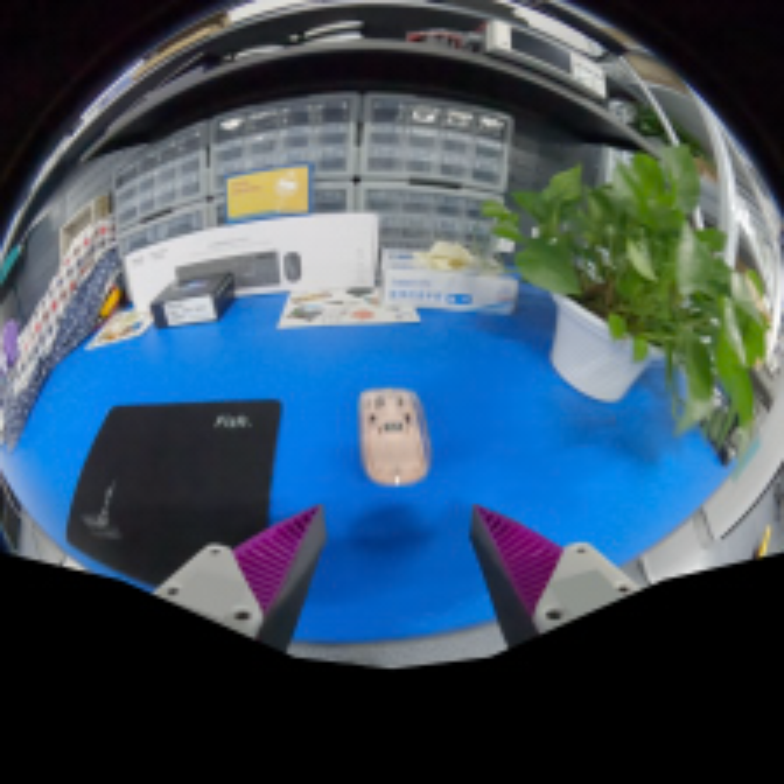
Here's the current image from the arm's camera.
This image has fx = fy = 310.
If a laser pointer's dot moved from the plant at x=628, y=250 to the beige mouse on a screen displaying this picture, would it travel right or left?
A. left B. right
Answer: A. left
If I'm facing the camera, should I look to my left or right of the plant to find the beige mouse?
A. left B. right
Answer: B. right
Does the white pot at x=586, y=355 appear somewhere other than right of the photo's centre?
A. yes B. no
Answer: B. no
